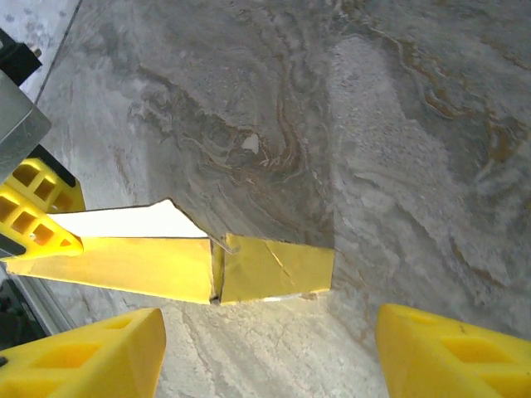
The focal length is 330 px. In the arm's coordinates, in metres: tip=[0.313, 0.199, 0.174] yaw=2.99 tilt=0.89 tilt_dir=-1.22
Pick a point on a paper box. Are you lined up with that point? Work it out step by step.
Paper box: at (148, 250)
Where the gripper would land if lowered vertically: (386, 308)
Offset right in the picture ≈ -0.080 m
Offset up in the picture ≈ 0.030 m
Picture right, in the arm's axes = (cos(yaw), sin(yaw)) = (cos(2.99), sin(2.99)) = (-0.989, 0.151)
Picture up, in the arm's axes = (-sin(yaw), cos(yaw)) = (-0.151, -0.989)
Move = offset right × picture right + offset up × picture up = -0.080 × (-0.989, 0.151) + 0.030 × (-0.151, -0.989) = (0.075, -0.042) m
New position = tip + move = (0.313, 0.199) + (0.075, -0.042) = (0.388, 0.157) m
Length of the move = √(0.075² + (-0.042)²) = 0.086 m
Lined up (within 0.02 m)? 0.086 ≥ 0.02, so no
